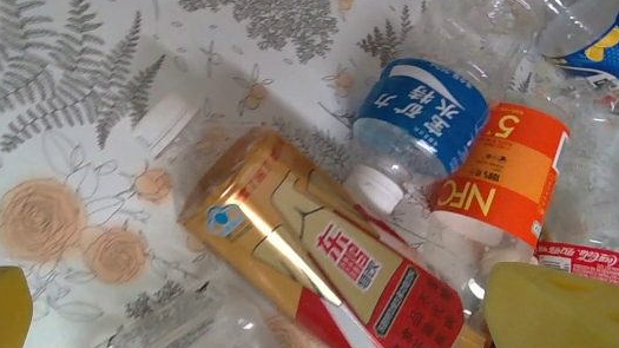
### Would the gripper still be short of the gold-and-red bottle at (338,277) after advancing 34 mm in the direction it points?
Yes.

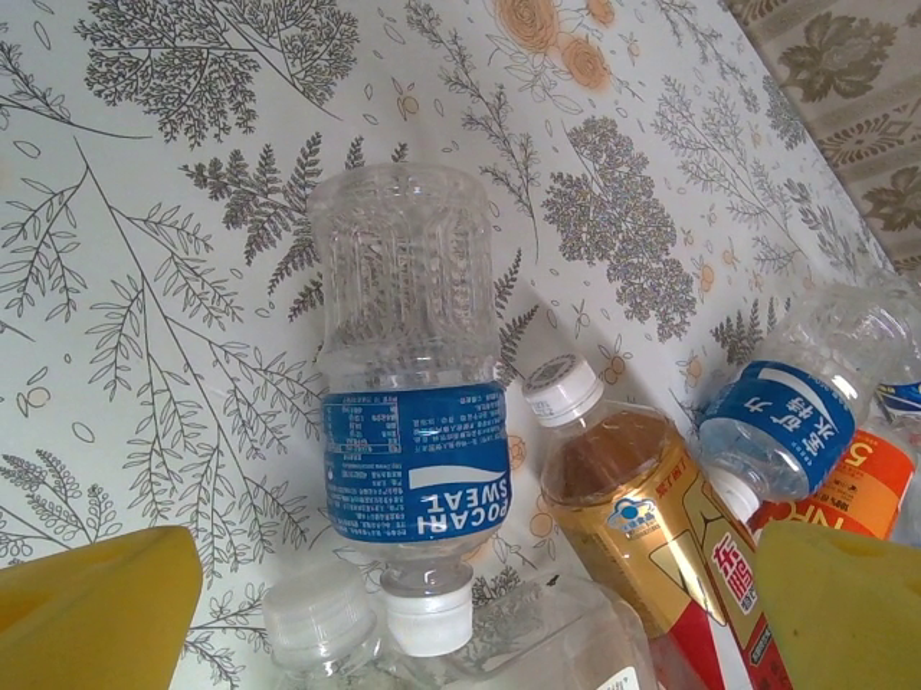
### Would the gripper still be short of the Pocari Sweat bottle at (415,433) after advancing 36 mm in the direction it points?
Yes.

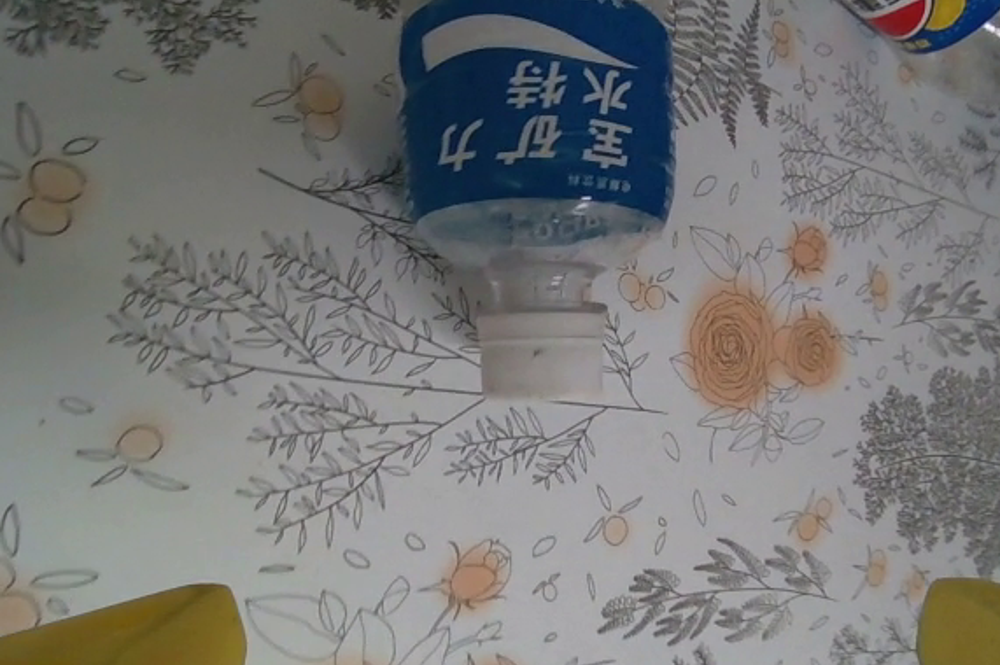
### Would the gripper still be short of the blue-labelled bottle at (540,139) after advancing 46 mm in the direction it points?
Yes.

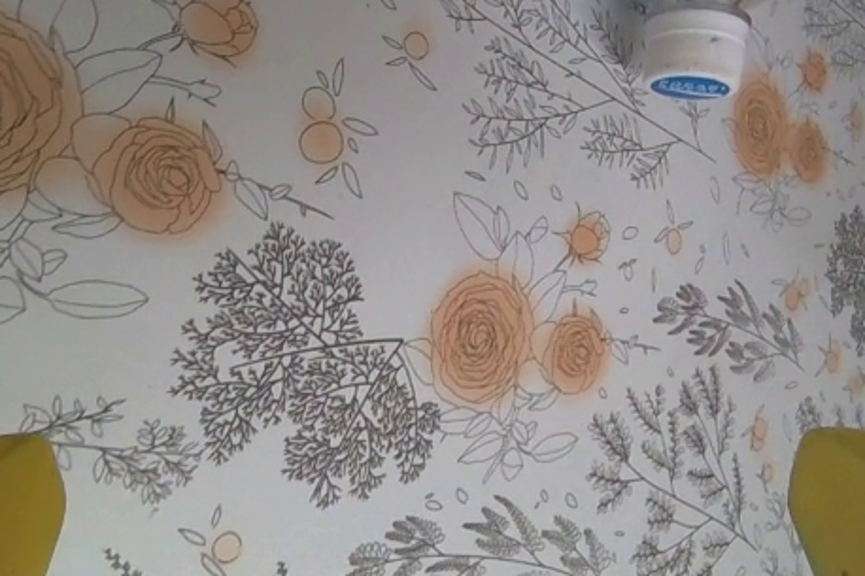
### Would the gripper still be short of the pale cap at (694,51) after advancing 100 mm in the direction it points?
Yes.

